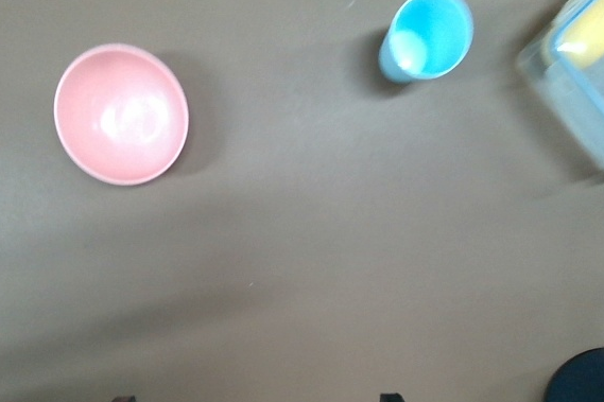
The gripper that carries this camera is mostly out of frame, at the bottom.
fingertip-to-brighter sky-blue cup located at 426,35 distance (millimeters): 437
